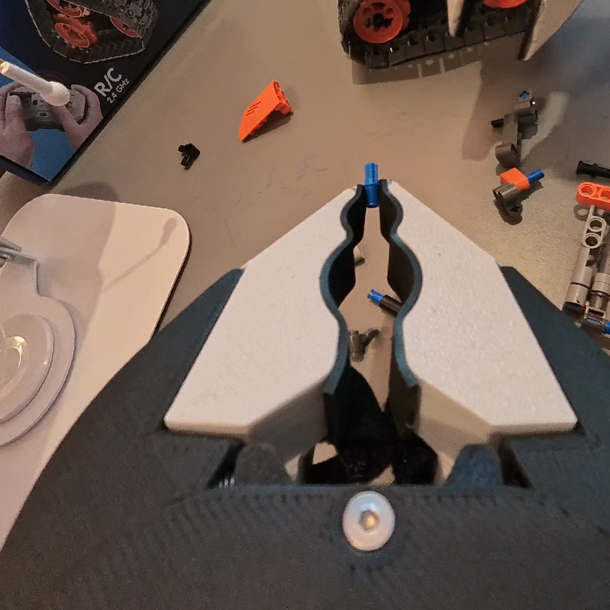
### The spot at [39, 341] — depth? In centimeters, please.
Depth: 28.3 centimetres.

### The grey table at [251, 35] closer than the spot at [477, 400]? (Y/N)
N

### From the camera, how far is the spot at [463, 90]? In centimeters, please.
The spot at [463, 90] sits about 21.5 centimetres away.

### Report the point-to-point distance between the grey table at [251, 35] and the spot at [436, 13]. In centimeters, please.
Just about 14.7 centimetres.

### For the spot at [272, 594] and the spot at [448, 55], whose distance to the camera is larger?
Farther: the spot at [448, 55]

